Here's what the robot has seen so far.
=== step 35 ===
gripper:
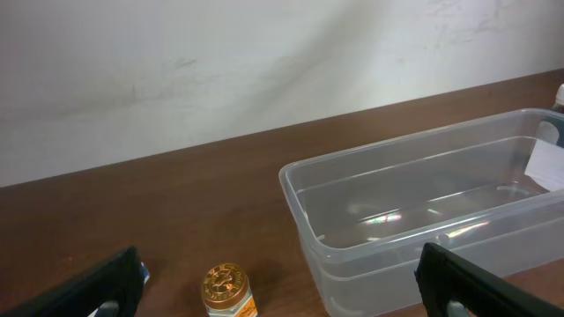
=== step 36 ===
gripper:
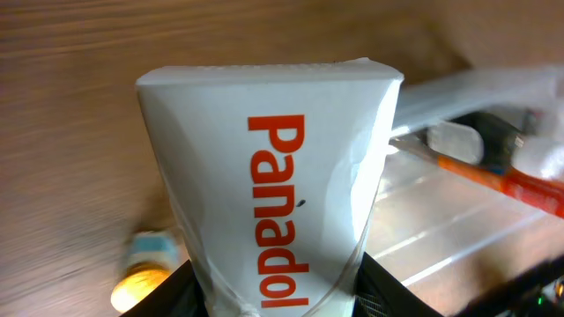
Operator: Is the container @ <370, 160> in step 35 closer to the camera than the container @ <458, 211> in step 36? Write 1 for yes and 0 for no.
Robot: 1
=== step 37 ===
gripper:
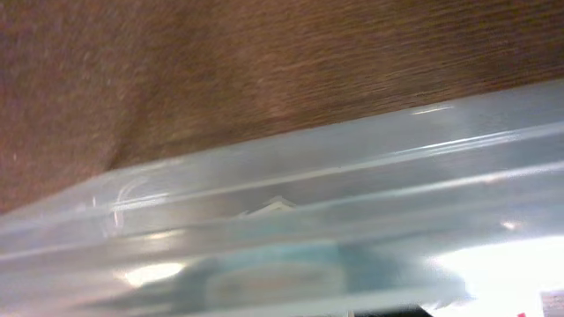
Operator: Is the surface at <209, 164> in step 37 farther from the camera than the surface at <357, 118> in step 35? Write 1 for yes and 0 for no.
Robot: 0
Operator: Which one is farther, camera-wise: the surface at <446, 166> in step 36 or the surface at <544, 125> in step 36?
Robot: surface at <446, 166> in step 36
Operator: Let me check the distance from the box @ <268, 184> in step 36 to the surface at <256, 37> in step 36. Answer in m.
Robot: 0.193
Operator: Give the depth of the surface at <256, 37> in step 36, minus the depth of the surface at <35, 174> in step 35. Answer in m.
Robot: -0.352
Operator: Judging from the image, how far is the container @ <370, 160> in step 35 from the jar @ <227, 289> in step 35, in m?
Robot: 0.193
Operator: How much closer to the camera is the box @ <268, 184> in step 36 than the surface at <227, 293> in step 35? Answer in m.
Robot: 0.170
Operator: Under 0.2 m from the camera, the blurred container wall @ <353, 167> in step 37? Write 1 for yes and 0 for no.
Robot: 1
